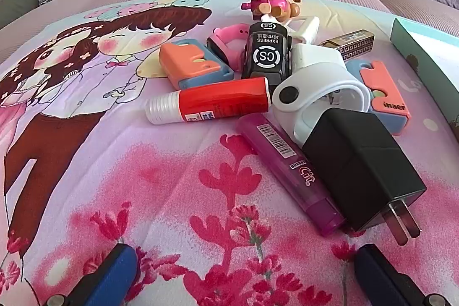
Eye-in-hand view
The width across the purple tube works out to 1.8 centimetres.
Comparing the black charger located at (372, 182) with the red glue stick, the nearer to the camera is the black charger.
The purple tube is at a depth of 13.4 centimetres.
